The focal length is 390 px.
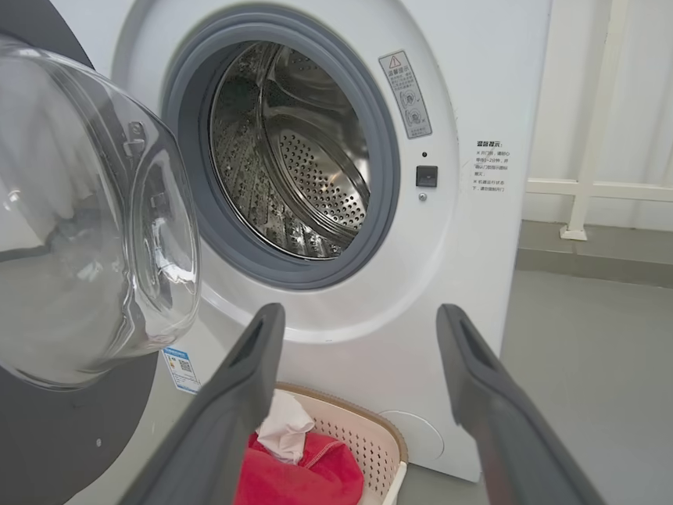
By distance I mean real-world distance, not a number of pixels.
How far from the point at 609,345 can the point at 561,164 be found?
657 mm

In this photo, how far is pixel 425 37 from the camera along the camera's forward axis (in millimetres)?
361

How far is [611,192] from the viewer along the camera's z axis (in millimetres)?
1178

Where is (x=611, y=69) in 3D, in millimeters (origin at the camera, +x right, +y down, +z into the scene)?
(745, -496, 1039)

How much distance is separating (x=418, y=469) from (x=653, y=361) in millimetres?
610

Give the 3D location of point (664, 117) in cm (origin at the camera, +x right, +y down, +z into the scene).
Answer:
(97.5, -40.3, 111.8)

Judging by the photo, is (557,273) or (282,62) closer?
(282,62)

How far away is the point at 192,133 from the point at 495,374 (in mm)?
592

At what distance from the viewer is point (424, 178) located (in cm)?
42.5

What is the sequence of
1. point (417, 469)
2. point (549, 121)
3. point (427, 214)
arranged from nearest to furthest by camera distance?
1. point (427, 214)
2. point (417, 469)
3. point (549, 121)

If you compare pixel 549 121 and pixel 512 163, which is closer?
pixel 512 163

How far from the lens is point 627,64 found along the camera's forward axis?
1.116 meters

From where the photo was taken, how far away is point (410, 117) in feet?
1.341

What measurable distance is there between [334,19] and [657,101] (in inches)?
47.33

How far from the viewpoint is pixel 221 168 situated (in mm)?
659

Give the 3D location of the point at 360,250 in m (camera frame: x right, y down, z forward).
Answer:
(0.031, -0.002, 0.491)

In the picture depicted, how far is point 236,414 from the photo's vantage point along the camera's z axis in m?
0.076

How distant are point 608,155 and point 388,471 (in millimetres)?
1223

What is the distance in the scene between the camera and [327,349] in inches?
22.18

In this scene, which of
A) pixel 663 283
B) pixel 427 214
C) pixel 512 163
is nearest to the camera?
pixel 512 163

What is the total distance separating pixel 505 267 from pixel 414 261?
10.6cm

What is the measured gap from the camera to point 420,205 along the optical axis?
1.443 ft

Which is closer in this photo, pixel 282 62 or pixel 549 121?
pixel 282 62
